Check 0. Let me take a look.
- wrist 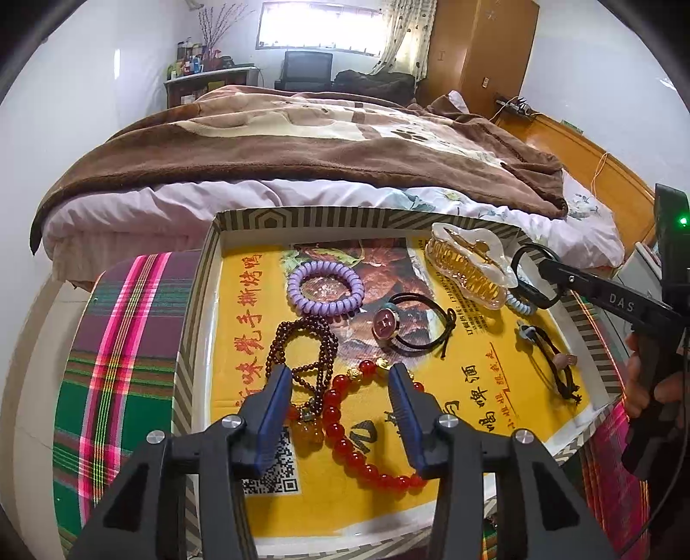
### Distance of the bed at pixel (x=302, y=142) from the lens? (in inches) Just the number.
21.4

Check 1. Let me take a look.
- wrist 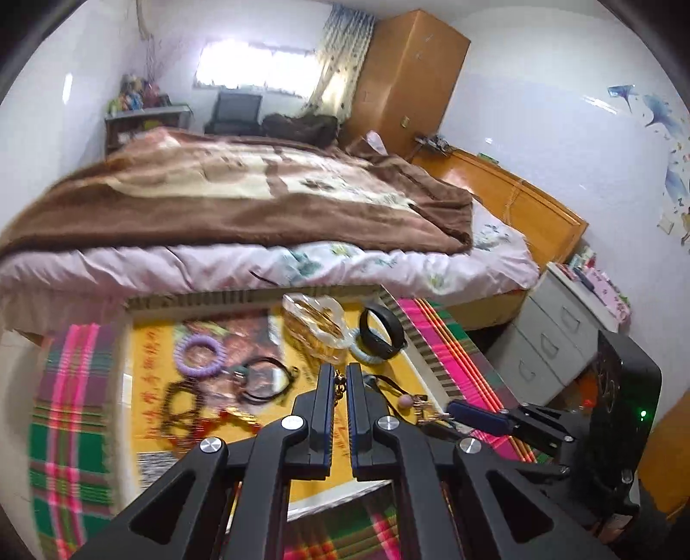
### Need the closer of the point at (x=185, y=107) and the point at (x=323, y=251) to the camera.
point at (x=323, y=251)

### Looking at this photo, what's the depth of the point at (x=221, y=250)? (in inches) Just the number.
18.1

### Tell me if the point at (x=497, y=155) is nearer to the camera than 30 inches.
no

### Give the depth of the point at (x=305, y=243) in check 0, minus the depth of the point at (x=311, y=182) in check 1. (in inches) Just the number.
-29.7

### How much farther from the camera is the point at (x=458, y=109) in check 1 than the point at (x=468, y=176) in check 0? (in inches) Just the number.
37.0

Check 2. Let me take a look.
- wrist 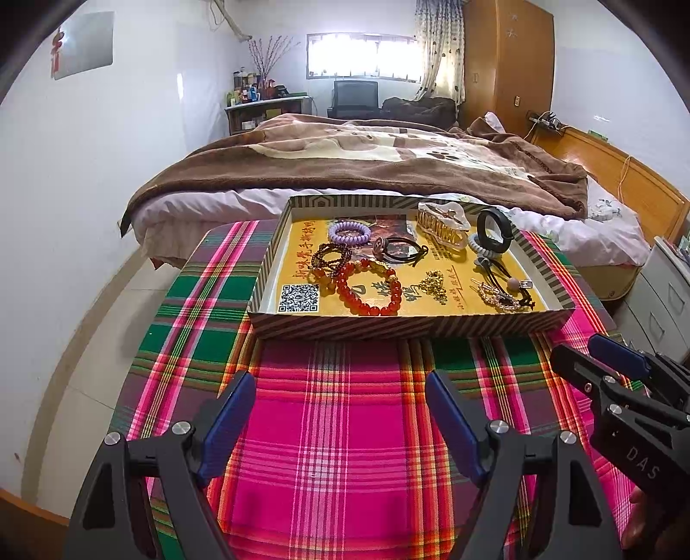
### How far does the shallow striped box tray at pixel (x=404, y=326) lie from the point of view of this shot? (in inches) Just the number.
8.1

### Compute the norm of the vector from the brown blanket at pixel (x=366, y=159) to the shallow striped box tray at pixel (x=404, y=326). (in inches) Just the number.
29.3

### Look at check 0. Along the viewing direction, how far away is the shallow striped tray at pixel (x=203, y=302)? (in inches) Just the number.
6.1

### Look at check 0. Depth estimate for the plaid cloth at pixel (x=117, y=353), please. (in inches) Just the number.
5.3

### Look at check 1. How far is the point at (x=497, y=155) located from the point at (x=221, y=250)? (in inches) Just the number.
70.1

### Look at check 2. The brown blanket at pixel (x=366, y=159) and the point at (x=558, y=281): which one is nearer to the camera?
point at (x=558, y=281)

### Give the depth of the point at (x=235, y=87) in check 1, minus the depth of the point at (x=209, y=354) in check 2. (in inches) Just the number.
59.2

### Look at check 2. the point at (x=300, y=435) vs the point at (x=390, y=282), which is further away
point at (x=390, y=282)

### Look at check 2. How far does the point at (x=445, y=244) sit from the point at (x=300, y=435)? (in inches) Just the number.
10.9

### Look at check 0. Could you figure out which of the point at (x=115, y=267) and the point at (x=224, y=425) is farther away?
point at (x=115, y=267)

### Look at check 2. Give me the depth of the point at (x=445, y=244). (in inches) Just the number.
12.5

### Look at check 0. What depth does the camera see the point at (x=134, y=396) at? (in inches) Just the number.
4.8

